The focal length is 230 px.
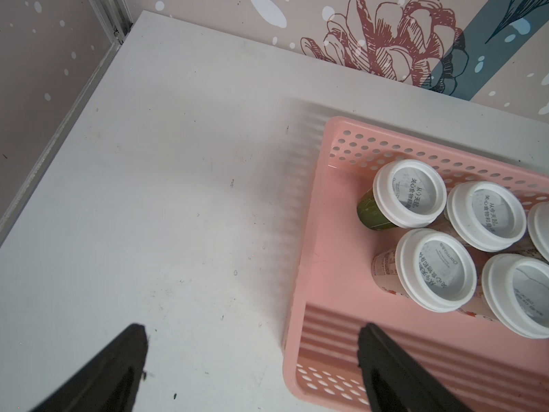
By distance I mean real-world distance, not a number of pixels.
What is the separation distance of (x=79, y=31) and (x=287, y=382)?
1.736ft

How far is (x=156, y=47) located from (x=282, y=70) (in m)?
0.213

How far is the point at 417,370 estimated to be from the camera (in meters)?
0.074

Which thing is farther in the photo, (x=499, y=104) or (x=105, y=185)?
(x=499, y=104)

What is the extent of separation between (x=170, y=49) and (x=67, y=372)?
0.431 metres

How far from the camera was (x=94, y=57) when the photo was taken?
0.377 metres

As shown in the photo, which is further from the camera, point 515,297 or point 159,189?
point 159,189

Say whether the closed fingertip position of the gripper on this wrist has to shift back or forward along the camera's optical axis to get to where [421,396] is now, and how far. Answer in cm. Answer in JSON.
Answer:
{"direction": "back", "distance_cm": 2.9}

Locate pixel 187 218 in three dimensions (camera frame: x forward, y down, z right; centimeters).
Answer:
(28.9, 1.5, -11.3)

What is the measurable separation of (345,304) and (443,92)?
1.264 ft

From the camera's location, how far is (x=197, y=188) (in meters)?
0.302

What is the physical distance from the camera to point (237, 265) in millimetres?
282

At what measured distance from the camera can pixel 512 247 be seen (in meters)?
0.294

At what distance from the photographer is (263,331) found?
0.872 feet

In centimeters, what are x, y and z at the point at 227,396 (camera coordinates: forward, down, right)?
(24.2, 18.6, -5.0)

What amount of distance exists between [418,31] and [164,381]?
21.32 inches

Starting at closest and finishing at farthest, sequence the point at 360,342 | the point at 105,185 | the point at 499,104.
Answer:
the point at 360,342 → the point at 105,185 → the point at 499,104

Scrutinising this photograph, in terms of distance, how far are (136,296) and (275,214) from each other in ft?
0.619

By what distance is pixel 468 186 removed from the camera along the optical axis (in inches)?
10.64

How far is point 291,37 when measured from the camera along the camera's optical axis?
0.388 m

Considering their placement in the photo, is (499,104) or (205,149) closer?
(205,149)

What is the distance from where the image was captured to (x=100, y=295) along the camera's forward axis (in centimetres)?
24.7

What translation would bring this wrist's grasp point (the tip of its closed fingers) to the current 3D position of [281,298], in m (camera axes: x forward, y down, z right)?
(0.184, 0.054, 0.016)

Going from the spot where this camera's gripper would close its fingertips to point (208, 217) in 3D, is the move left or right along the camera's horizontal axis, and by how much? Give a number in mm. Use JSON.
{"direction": "left", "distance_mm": 77}

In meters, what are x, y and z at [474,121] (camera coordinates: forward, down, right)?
(0.413, -0.132, 0.328)

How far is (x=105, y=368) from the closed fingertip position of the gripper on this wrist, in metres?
0.052

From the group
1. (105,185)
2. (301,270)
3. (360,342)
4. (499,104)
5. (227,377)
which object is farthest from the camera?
(499,104)
